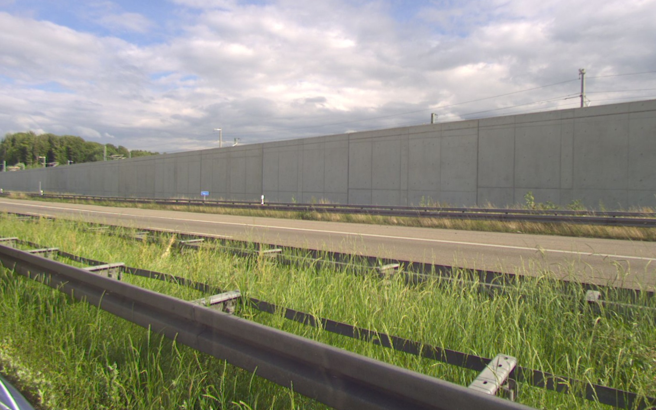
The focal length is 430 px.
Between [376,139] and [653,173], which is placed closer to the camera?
[653,173]

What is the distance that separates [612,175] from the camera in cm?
2023

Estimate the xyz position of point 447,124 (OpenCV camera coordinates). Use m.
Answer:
(7.42, -4.86, 26.12)

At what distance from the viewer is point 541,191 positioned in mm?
22498

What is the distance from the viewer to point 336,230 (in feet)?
60.6

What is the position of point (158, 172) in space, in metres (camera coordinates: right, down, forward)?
(-19.60, -3.71, 51.26)

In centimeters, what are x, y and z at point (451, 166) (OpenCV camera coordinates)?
(757, -228, 2601)

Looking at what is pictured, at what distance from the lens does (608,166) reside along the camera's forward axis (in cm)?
2034

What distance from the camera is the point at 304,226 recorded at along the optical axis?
2100cm

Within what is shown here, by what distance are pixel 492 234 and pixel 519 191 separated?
7.75 meters

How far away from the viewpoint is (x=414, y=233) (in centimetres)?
1714

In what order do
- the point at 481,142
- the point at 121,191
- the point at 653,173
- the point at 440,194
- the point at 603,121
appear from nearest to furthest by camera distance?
the point at 653,173
the point at 603,121
the point at 481,142
the point at 440,194
the point at 121,191

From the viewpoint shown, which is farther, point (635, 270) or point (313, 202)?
point (313, 202)

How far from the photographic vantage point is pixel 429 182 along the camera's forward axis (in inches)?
1067

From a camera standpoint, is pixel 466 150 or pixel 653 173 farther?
pixel 466 150

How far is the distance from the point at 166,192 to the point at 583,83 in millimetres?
45131

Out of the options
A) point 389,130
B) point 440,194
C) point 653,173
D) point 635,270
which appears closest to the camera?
point 635,270

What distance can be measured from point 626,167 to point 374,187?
15040 millimetres

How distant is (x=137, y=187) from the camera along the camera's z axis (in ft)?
180

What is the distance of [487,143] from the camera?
24425 mm

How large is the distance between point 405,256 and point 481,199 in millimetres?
15933

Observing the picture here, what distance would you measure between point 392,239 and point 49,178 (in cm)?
8182

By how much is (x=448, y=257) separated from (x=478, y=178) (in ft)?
52.2
